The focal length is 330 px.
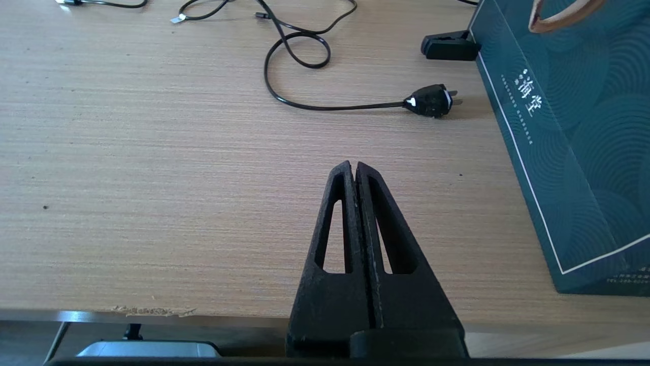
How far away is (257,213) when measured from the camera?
0.262 metres

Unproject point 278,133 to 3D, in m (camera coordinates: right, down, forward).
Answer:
(-0.045, -0.047, 0.307)

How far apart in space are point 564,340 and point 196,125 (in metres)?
0.354

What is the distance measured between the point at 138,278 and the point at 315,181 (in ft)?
0.489

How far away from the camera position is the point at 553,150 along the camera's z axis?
0.817ft

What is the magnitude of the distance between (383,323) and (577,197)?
227 mm

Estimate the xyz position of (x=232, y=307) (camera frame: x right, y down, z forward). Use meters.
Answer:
(-0.064, 0.084, 0.223)

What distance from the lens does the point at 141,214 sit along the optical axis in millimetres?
258

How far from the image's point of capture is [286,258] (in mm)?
242

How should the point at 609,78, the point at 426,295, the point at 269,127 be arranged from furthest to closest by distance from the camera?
the point at 269,127 > the point at 609,78 > the point at 426,295

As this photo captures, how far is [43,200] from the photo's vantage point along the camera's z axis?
0.863 feet

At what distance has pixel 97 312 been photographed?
21.9 cm

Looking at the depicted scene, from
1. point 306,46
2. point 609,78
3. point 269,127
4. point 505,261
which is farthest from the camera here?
point 306,46

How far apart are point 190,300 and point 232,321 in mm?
32

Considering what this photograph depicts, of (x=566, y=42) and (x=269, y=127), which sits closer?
(x=566, y=42)

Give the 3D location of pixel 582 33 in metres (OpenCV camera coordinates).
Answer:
(0.177, -0.104, 0.225)

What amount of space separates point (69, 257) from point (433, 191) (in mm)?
285

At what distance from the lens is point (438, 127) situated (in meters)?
0.320

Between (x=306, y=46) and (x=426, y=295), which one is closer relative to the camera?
(x=426, y=295)

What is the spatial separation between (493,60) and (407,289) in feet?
1.113

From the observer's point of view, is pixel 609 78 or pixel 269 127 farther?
pixel 269 127

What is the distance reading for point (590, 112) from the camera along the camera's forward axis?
8.53 inches

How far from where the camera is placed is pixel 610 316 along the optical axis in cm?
23.0
